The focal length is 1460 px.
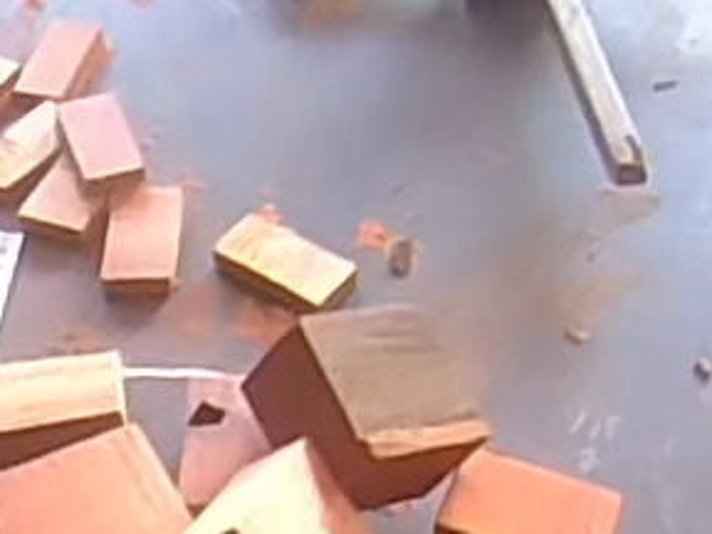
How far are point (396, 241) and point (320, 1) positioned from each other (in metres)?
0.176

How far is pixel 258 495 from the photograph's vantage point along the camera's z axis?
16.48 inches

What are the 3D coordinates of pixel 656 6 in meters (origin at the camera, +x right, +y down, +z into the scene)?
(0.150, -0.130, 0.734)

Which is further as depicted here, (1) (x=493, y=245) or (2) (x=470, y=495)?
(1) (x=493, y=245)

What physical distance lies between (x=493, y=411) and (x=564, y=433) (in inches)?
1.10

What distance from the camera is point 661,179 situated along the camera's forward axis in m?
0.630

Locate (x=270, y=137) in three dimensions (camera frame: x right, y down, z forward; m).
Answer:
(-0.038, -0.058, 0.653)

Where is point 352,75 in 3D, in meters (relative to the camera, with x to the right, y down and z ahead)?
(-0.002, -0.090, 0.685)

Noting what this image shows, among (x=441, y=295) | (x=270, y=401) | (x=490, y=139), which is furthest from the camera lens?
(x=490, y=139)

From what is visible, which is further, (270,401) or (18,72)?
(18,72)

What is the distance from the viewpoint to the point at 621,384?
554 mm

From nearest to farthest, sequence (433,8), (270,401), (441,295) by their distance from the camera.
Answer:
1. (270,401)
2. (441,295)
3. (433,8)

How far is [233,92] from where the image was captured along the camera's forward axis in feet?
2.220

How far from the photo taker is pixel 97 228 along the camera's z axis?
1.969 feet

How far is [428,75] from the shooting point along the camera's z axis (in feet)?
2.249

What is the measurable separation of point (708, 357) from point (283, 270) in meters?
0.169

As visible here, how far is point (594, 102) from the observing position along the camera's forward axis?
60.9cm

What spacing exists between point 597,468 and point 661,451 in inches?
1.00

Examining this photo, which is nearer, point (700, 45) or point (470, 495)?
point (470, 495)

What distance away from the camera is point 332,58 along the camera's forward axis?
69.6 cm

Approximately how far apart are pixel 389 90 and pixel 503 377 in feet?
0.577

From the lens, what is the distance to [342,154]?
0.645 metres

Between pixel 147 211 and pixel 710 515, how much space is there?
0.844ft
